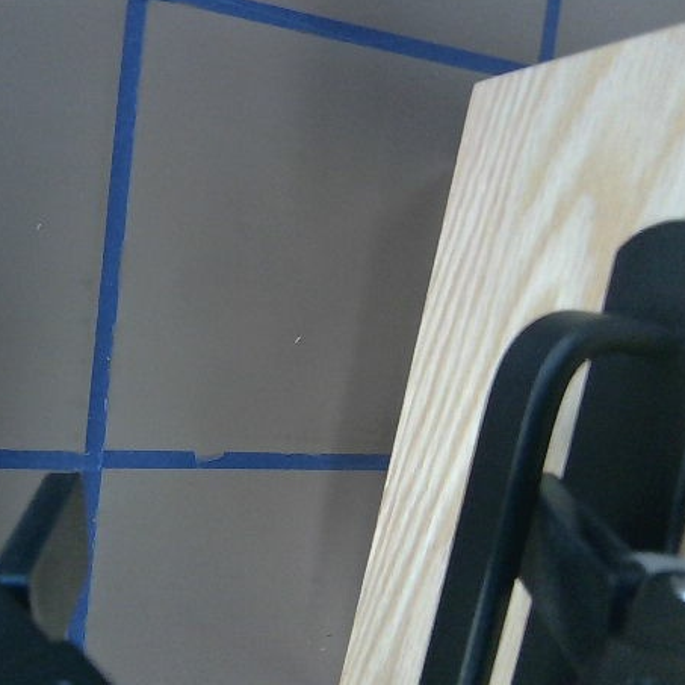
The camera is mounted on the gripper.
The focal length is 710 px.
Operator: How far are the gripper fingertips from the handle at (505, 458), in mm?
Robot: 47 mm
